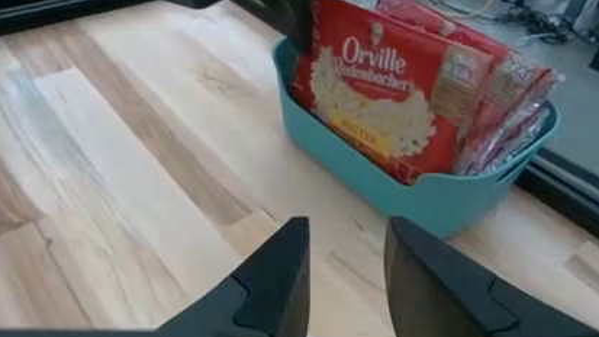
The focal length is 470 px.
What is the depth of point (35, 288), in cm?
29.1
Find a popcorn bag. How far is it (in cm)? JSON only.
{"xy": [387, 83], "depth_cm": 31.6}
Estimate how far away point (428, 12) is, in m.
0.378
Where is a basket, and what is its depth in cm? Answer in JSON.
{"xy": [445, 201], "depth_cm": 30.6}
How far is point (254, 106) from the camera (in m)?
0.454
